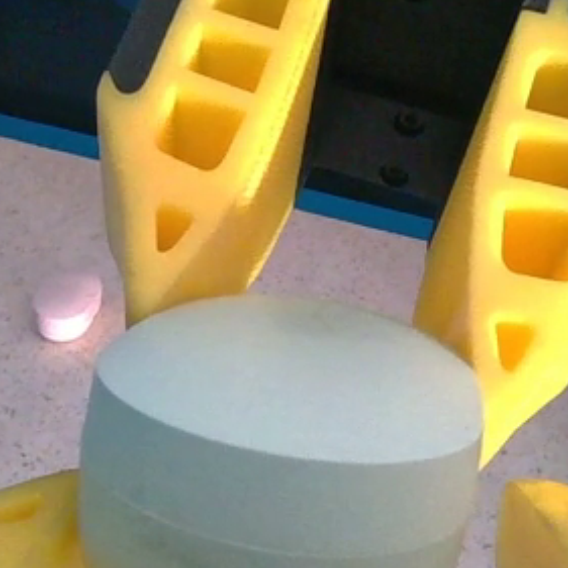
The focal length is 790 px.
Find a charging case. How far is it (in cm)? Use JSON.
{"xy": [286, 437], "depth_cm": 6.6}
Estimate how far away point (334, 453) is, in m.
0.065
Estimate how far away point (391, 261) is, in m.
0.675
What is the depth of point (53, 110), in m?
0.816
